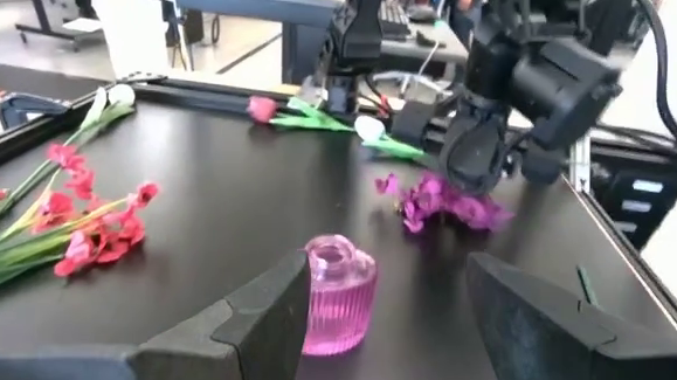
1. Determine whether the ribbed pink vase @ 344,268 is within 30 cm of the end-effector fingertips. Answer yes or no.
Yes
